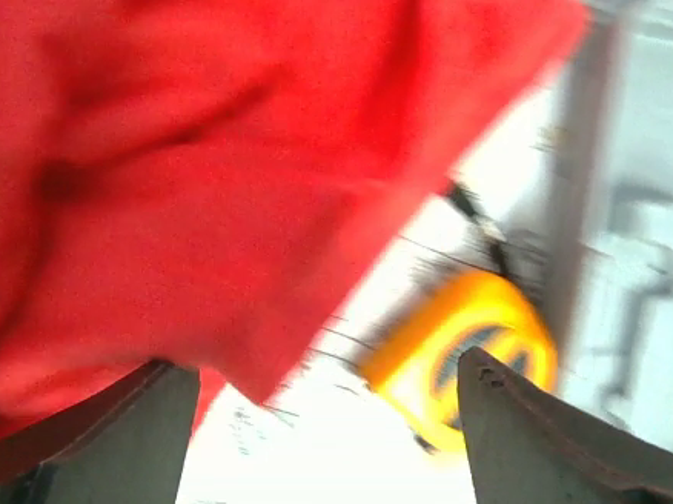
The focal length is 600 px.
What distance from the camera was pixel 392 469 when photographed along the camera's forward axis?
22.4 cm

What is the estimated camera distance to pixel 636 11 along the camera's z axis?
21.8 cm

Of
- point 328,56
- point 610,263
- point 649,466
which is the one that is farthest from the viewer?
point 610,263

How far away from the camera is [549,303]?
0.225 meters

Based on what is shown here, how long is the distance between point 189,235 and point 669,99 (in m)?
0.192

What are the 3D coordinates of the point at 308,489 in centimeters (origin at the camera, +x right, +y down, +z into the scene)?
(-1.0, 8.7, 21.4)

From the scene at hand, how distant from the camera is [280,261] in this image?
174mm

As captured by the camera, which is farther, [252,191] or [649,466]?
[252,191]

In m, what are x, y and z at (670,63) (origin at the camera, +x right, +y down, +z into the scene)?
(0.127, -0.071, 0.228)

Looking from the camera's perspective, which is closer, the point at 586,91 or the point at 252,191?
the point at 252,191

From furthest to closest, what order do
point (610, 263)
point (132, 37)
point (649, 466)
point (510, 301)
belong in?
point (610, 263) > point (510, 301) > point (132, 37) > point (649, 466)

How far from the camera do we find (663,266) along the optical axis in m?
0.230

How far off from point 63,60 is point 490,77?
0.124 meters

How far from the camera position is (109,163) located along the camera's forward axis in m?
0.144

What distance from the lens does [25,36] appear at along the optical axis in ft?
0.451

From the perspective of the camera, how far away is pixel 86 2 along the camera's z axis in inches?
5.35

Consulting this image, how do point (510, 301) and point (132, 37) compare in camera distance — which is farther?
point (510, 301)

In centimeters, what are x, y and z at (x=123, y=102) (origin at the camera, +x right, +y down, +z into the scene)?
(-4.9, -3.4, 13.8)

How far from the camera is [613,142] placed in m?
0.227

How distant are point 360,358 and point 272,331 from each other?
1.81 inches

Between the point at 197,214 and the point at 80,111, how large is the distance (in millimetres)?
35

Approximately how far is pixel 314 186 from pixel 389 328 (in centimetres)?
6.4

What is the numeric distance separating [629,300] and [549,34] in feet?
0.347
